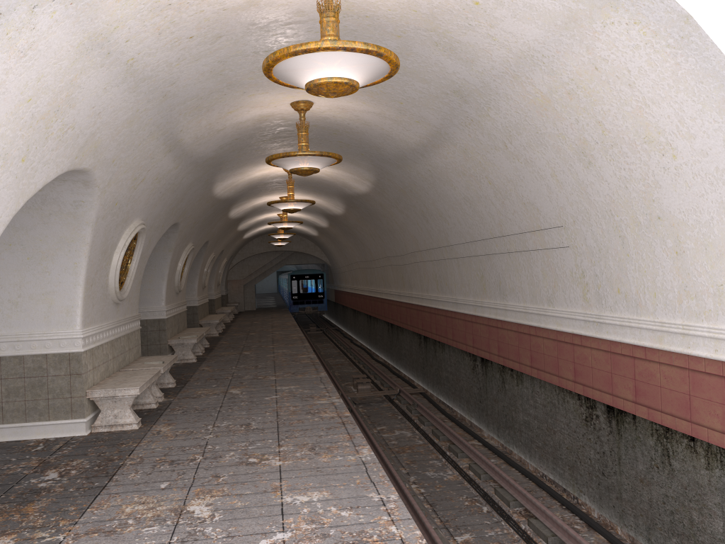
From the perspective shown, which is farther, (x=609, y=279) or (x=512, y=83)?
(x=609, y=279)

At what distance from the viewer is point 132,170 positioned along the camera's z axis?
7.27 metres

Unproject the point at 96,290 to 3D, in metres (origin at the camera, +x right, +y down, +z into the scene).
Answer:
(-3.34, 0.23, 7.90)

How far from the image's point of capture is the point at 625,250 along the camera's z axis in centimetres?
586

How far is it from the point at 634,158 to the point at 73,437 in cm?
659

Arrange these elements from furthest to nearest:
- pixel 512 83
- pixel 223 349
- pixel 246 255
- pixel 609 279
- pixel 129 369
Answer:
pixel 246 255 → pixel 223 349 → pixel 129 369 → pixel 609 279 → pixel 512 83

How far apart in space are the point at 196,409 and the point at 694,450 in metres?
6.02

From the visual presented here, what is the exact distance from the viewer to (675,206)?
4.97 metres

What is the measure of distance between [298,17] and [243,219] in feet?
50.6

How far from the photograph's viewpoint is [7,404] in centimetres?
721

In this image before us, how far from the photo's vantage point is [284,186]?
51.7 feet

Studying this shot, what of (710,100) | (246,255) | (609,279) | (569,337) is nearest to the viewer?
(710,100)

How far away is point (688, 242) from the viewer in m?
4.97

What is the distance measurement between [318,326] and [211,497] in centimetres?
2960

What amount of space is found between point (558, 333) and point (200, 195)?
23.8ft

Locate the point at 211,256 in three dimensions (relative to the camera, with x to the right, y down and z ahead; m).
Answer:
(-4.94, -0.50, 20.53)

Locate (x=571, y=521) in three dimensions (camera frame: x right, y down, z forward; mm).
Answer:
(2259, 2695, 6779)

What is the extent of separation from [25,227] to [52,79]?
317 centimetres

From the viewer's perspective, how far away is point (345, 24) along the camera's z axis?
5.67 metres

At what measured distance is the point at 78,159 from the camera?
5.64m

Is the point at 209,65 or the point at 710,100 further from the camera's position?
the point at 209,65

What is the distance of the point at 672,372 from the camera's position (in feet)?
17.7

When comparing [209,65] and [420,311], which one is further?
[420,311]
